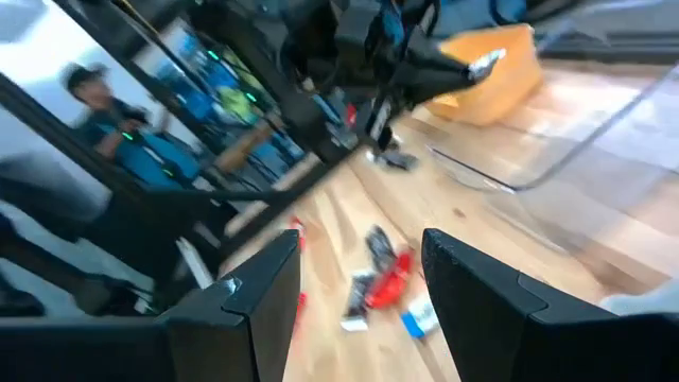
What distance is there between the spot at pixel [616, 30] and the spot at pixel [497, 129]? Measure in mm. 180 mm.
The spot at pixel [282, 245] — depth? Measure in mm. 92 mm.
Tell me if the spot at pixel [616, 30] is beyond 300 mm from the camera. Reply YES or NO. YES.
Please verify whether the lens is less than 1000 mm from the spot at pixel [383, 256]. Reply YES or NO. YES.
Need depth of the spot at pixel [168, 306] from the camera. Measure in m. 0.81 m.
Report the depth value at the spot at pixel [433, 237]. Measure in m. 0.10 m.
